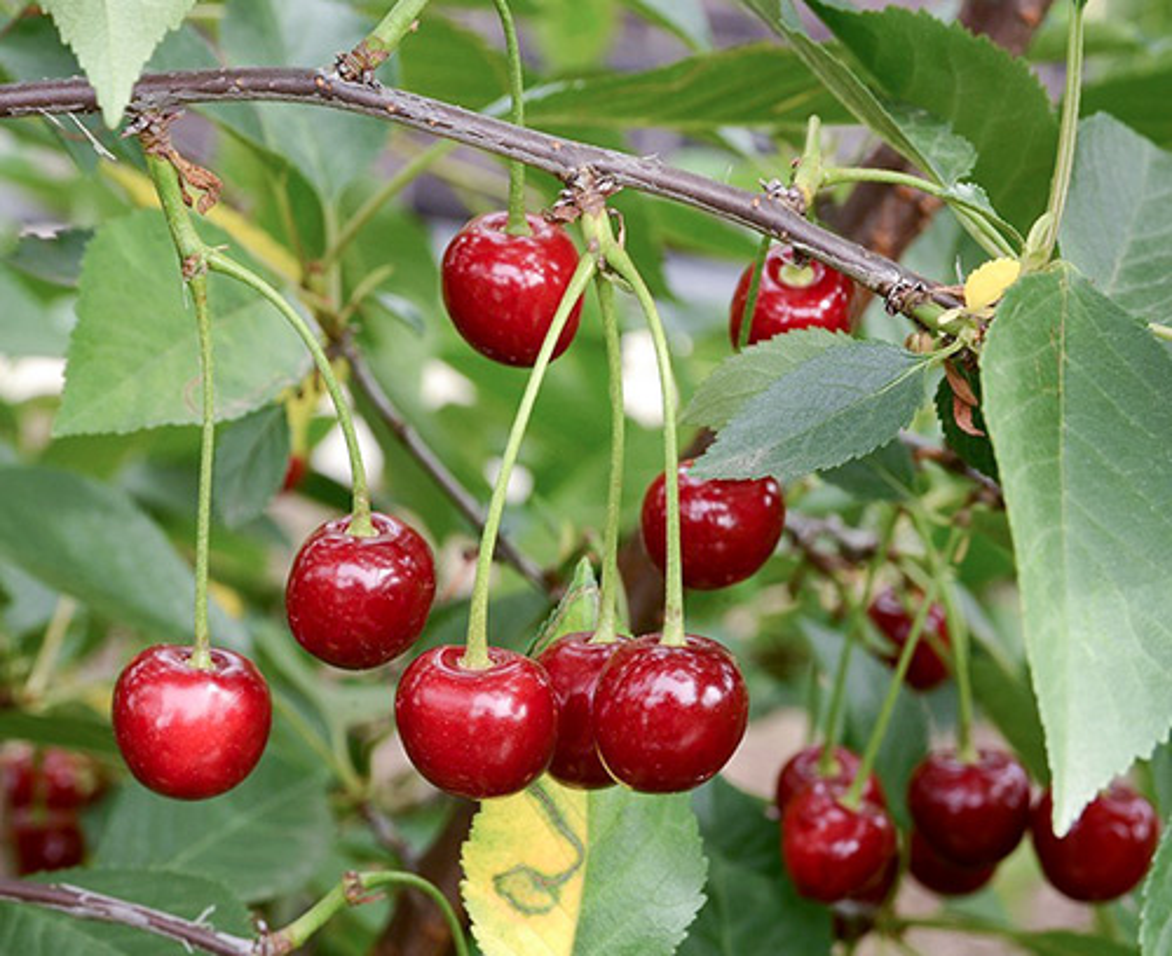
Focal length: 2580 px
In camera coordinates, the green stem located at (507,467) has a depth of 0.320 metres.
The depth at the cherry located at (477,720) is 0.318 metres.
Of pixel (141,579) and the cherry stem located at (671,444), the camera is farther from pixel (141,579).
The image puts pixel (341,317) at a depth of 0.488 metres.
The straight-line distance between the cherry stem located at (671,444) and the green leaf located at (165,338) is 0.125 metres.
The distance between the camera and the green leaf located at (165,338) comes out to 0.421 metres.
